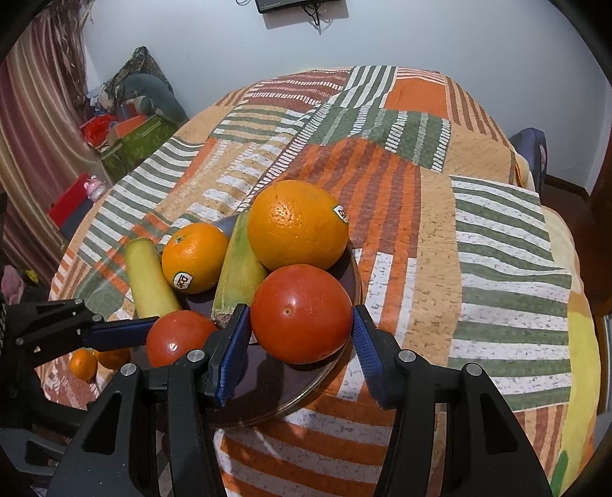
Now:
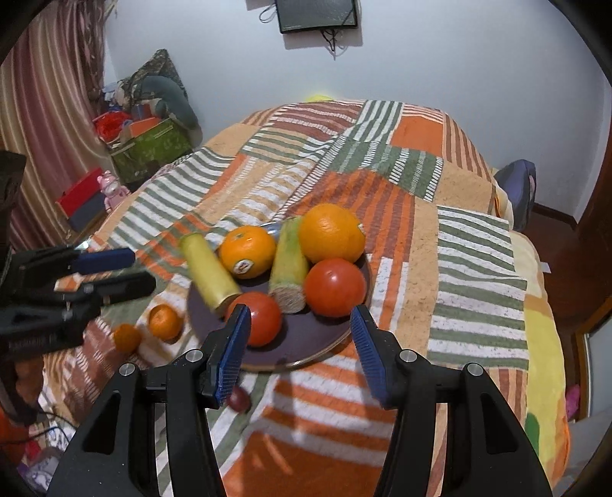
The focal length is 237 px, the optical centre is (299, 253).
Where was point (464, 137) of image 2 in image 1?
[471, 99]
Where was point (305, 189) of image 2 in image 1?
[279, 168]
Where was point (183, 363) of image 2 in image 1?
on the gripper
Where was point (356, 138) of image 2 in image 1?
[343, 105]
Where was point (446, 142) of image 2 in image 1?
[450, 103]
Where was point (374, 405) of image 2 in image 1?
[356, 477]
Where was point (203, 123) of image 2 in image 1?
[191, 115]
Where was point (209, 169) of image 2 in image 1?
[177, 160]
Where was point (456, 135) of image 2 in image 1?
[462, 97]
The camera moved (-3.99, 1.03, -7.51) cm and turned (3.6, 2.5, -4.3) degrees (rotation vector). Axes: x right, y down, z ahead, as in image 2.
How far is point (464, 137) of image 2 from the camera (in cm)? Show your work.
Same point in image 1: (471, 99)
Lens distortion: too large to triangulate
Estimated depth ≈ 43.9 cm
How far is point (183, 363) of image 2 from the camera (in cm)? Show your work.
Same point in image 1: it moves with the camera, so can't triangulate
Estimated depth ≈ 7.0 cm
